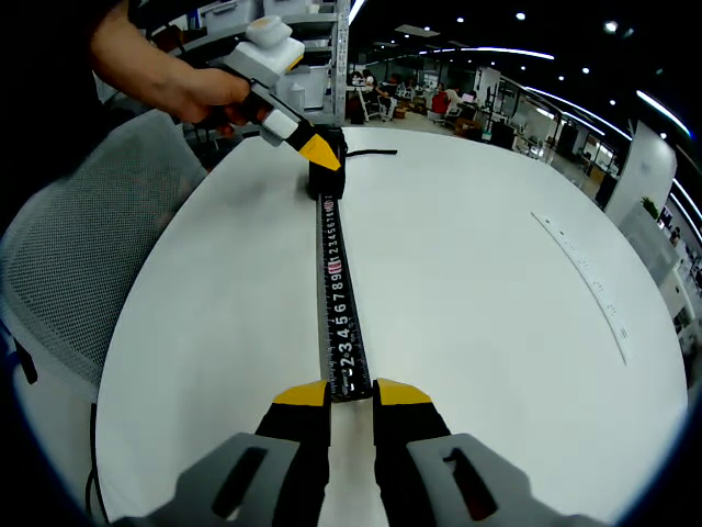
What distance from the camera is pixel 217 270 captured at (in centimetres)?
19.4

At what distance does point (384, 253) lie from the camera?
217mm

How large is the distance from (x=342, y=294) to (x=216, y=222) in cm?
19.6

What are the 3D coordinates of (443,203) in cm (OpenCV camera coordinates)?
(12.1, -9.3, 29.1)

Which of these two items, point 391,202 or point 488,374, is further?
point 391,202

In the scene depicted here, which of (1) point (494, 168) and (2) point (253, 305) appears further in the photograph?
(1) point (494, 168)

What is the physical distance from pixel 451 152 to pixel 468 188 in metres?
0.21

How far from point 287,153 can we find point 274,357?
0.40m

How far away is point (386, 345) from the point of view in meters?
0.15

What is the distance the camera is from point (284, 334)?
0.16m

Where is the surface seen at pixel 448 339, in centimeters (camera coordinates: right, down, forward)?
(6.9, 5.0, 15.8)

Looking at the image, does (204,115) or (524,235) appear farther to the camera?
(524,235)

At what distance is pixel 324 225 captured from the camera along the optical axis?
22.6 cm

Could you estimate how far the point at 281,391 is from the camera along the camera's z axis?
0.421 ft

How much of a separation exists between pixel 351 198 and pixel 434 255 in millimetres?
131

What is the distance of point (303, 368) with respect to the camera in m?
0.14

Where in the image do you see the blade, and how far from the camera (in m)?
[335,296], 0.168 m

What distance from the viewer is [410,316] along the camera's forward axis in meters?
0.17
